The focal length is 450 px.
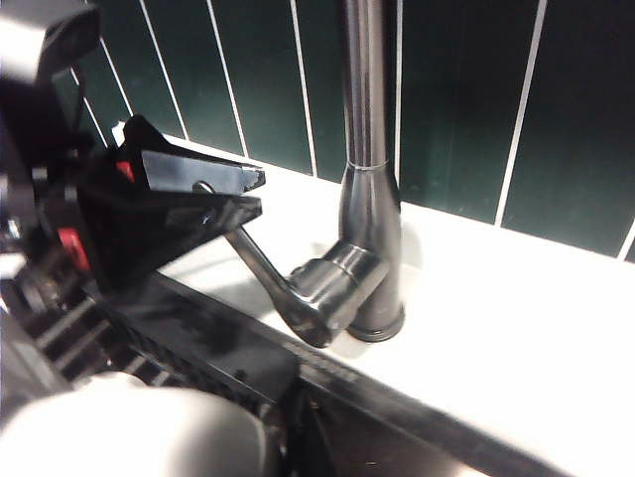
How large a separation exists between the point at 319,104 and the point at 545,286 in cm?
20.7

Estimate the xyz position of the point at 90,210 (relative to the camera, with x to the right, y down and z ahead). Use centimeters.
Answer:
(-10.9, -1.3, 21.3)

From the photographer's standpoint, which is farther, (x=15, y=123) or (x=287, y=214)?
(x=287, y=214)

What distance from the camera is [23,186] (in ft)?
0.704

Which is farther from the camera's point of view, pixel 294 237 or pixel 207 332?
pixel 294 237

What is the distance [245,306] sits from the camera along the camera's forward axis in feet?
1.210

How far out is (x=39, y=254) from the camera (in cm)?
20.6

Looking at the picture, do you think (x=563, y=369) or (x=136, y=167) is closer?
(x=136, y=167)

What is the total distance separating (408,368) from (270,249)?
17.0 centimetres

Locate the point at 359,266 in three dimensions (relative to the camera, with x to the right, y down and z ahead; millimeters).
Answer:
(22, 18, 269)

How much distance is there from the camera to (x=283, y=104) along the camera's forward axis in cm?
35.7

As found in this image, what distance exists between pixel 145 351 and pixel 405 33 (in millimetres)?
316

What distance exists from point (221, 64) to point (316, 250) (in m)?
0.176

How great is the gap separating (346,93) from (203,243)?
10.6 cm

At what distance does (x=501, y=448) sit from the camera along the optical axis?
26.4cm

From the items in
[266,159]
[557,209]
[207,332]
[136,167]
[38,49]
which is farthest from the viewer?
[266,159]

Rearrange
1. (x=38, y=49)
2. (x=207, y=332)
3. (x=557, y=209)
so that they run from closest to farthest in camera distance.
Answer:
(x=38, y=49), (x=557, y=209), (x=207, y=332)

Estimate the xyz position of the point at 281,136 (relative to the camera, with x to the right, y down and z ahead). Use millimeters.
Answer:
(-35, -84, 380)

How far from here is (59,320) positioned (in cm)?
38.3

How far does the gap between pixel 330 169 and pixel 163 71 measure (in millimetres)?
181

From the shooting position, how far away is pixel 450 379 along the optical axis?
304 mm

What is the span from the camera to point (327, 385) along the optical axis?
0.304 meters

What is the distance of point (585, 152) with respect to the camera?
263 mm
